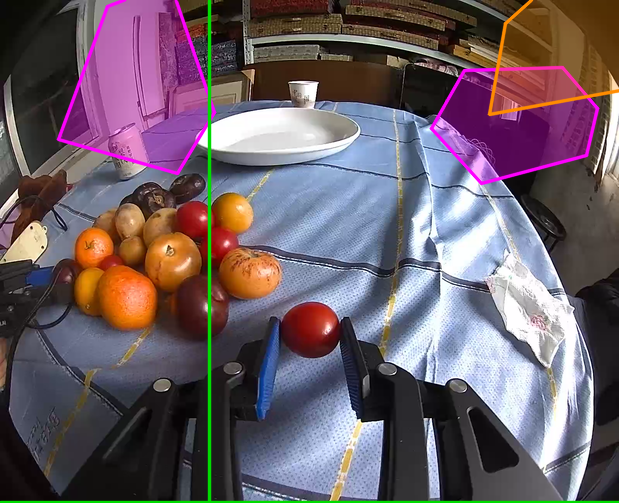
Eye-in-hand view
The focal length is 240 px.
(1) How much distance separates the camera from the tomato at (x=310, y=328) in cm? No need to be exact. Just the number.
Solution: 11
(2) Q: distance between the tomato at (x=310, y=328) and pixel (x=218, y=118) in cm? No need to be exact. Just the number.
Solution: 62
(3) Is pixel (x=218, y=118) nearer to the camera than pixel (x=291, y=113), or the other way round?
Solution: pixel (x=291, y=113)
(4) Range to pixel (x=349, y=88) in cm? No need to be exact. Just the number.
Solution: 105
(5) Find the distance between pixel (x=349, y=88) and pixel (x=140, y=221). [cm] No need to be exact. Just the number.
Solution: 133
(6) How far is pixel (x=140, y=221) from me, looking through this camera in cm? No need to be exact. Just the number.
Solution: 18
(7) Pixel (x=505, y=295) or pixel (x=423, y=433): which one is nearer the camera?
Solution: pixel (x=423, y=433)
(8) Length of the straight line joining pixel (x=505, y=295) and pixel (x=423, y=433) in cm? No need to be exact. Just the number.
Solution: 17
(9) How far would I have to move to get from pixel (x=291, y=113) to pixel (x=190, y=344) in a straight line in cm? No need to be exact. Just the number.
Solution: 45
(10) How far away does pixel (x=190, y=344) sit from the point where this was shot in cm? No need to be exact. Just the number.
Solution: 13
